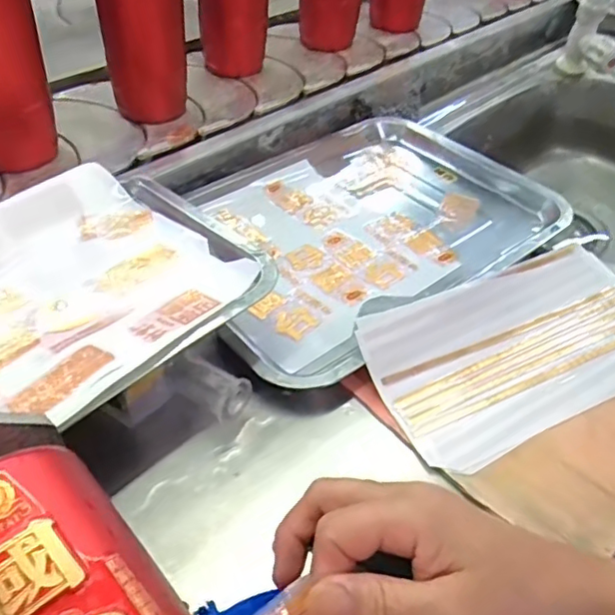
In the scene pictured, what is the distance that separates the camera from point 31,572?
0.19 m

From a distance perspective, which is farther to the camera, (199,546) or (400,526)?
(199,546)

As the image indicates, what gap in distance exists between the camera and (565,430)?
38.4cm

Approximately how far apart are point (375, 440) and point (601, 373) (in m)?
0.18

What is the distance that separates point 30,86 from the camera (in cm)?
53.5

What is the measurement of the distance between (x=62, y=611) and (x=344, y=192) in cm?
46.5

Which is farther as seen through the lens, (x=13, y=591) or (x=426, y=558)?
(x=426, y=558)

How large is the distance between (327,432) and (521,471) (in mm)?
124

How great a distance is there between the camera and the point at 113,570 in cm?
20.6

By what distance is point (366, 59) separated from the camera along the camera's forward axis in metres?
0.77

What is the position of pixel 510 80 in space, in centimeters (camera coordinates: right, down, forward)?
(26.7, -29.8, 77.2)

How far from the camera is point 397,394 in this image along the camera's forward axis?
413 mm

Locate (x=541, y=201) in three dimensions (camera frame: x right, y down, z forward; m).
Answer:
(0.224, -0.102, 0.564)

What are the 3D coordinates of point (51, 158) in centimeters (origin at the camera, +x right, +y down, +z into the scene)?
(-25.2, -14.7, 57.9)

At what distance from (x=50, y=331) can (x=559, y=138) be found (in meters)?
0.74

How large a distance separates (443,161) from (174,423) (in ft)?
1.33

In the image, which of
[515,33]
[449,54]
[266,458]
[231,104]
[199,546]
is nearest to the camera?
[199,546]

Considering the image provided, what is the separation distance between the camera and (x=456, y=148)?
0.64 meters

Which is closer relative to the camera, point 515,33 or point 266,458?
point 266,458

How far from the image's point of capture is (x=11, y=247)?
1.418 feet

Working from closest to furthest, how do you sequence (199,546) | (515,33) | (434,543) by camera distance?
(434,543), (199,546), (515,33)

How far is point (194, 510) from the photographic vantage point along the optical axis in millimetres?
355

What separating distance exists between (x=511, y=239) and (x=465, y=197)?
0.07 meters
